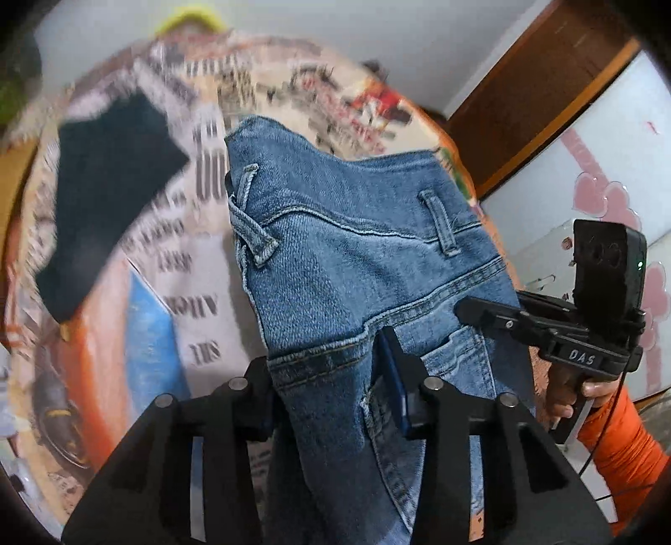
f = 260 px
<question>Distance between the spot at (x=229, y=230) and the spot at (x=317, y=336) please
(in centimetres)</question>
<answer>16.7 centimetres</answer>
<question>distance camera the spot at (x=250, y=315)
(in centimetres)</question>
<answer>18.4 centimetres</answer>
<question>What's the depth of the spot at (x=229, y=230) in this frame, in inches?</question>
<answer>8.5 inches</answer>
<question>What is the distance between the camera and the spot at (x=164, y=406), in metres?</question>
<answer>0.059 metres</answer>
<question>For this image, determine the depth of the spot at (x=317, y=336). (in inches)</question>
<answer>3.4 inches</answer>
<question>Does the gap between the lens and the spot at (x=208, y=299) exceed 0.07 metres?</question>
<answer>yes</answer>
